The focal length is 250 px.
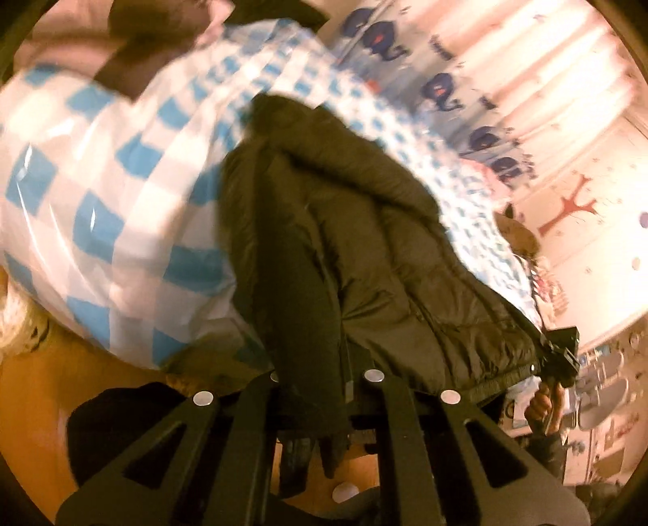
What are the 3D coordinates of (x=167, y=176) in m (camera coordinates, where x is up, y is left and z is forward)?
(0.100, 0.175, 0.230)

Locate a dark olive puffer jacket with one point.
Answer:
[365, 243]

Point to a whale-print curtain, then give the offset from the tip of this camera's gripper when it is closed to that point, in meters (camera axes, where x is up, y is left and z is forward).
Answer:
(446, 89), offset (0.936, -0.636, 0.804)

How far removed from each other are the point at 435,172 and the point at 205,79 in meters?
0.92

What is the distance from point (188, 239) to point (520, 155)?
1.89m

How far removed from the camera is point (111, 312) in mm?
161

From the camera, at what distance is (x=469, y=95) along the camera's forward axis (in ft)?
3.05

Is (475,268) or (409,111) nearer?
(475,268)

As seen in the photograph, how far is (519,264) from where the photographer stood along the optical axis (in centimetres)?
116.0

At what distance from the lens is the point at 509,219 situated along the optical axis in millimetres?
1339

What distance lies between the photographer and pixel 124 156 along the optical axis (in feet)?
0.63

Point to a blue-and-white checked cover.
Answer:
(101, 194)

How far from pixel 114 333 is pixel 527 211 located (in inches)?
89.10

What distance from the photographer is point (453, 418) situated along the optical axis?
57 mm

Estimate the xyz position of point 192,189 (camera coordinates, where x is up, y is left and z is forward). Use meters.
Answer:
(0.084, 0.145, 0.242)

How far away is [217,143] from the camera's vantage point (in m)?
0.29

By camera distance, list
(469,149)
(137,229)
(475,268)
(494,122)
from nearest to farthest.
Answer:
(137,229) < (475,268) < (494,122) < (469,149)

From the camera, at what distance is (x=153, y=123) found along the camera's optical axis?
233 millimetres

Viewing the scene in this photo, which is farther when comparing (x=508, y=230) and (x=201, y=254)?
(x=508, y=230)

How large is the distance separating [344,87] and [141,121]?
31.14 inches
